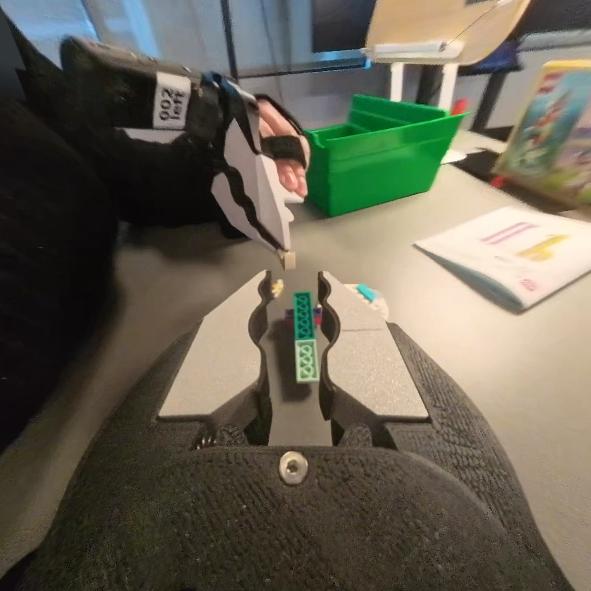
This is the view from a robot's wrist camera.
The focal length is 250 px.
Operator: Say whether the point at (374, 78) is located less than 4 meters from the camera that shot this. Answer yes or no.
Robot: Yes.
Operator: Let me check the distance from the point at (495, 89) to the point at (374, 78). Roughly is fine.
Robot: 1.42 meters.
Operator: So how far away from us is the point at (39, 523) in this picture? Roughly is fine.
Robot: 0.14 meters.
Operator: Identify the one closer to the camera: the point at (155, 469) or the point at (408, 165).
Robot: The point at (155, 469).
Operator: I'm trying to figure out if the point at (519, 63) or the point at (111, 394) is closer to the camera. Which?
Robot: The point at (111, 394).
